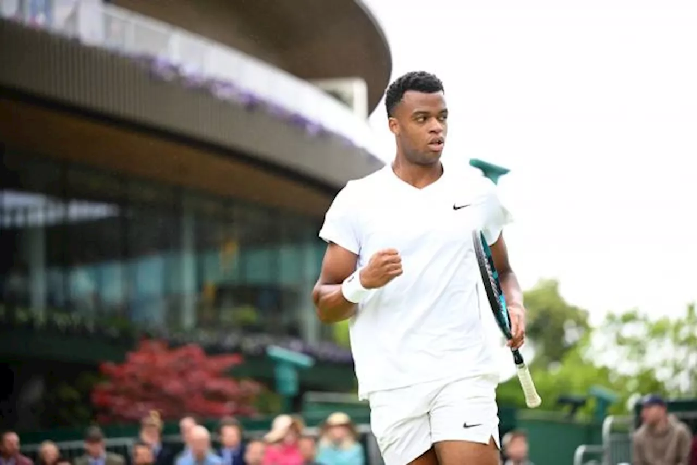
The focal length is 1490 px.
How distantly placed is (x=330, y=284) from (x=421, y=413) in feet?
2.00

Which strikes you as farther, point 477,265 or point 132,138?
point 132,138

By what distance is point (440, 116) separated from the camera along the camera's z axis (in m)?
5.63

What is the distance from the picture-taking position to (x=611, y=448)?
55.0ft

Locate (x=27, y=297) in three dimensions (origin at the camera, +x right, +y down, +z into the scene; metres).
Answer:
(-6.08, 1.22, 28.30)

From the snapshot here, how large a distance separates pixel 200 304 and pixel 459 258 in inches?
1137

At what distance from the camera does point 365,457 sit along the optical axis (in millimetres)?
16562

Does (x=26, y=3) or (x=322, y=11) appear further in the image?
(x=322, y=11)

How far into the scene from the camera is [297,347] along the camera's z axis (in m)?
36.4

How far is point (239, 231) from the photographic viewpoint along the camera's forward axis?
120 ft

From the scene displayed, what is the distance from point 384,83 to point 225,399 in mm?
15017

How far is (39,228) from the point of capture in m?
29.1

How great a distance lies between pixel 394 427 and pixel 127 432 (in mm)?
12067

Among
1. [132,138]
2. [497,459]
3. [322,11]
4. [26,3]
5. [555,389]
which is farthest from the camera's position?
[555,389]

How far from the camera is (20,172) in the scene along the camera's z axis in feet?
92.2

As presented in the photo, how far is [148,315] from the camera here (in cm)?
3188

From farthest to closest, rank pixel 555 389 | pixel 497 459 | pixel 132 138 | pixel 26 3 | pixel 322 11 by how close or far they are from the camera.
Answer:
1. pixel 555 389
2. pixel 322 11
3. pixel 132 138
4. pixel 26 3
5. pixel 497 459

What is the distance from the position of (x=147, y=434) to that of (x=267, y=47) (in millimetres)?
24942

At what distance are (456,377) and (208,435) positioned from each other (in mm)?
8467

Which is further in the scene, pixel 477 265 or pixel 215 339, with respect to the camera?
pixel 215 339

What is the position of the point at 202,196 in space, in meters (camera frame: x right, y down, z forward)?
(-3.40, -0.84, 34.75)

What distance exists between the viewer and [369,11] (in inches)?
1533

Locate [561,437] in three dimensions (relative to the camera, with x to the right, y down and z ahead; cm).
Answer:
(299, 288, 2102)
